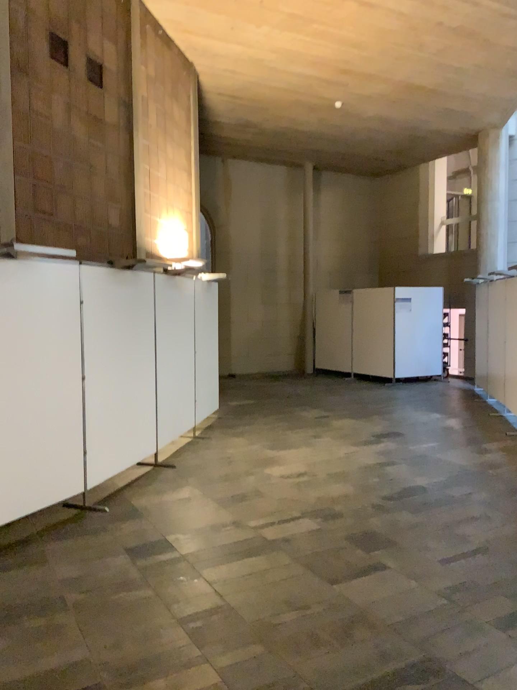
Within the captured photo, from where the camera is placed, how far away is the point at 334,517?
4156 millimetres

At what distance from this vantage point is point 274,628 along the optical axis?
9.17 ft

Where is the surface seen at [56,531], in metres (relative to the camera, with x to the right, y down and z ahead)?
(-1.38, 1.33, 3.93)

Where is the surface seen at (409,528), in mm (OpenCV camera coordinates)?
(1051, 1319, 3959)

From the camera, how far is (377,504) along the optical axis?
14.5 feet

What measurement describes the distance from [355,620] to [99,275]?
10.6 ft

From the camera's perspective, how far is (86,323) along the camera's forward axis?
15.0 ft

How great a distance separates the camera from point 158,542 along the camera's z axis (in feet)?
12.3

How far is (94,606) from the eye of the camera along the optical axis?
9.82 feet

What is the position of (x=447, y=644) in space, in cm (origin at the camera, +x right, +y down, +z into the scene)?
(88, 143, 267)

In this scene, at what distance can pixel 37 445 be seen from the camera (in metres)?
4.12

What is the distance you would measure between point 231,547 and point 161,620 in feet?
2.88

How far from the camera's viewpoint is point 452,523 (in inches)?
160

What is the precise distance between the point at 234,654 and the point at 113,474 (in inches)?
103

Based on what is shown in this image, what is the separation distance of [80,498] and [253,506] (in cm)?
136

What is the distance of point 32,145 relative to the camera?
435cm

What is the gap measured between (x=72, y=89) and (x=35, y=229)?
54.8 inches
